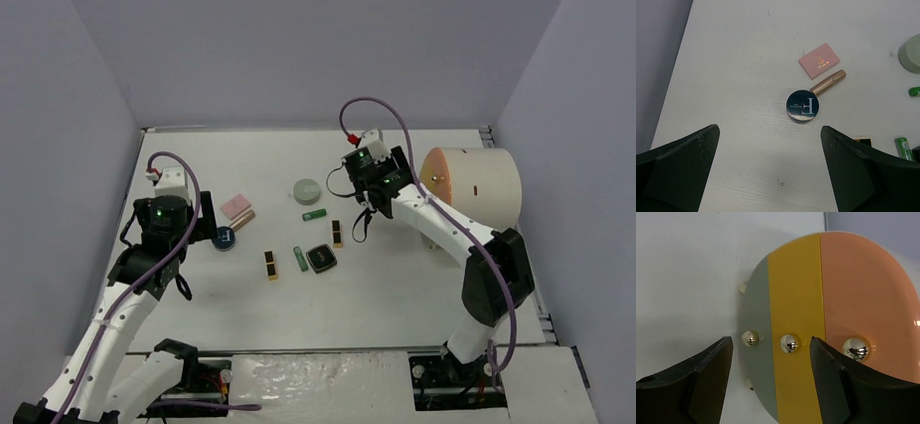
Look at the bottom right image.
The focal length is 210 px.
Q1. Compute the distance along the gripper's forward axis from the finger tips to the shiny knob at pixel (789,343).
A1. The fingertips would draw even with the shiny knob at pixel (789,343) after a forward move of 0.038 m.

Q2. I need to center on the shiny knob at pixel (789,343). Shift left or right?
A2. To bring the tool in line with the shiny knob at pixel (789,343), nudge it right.

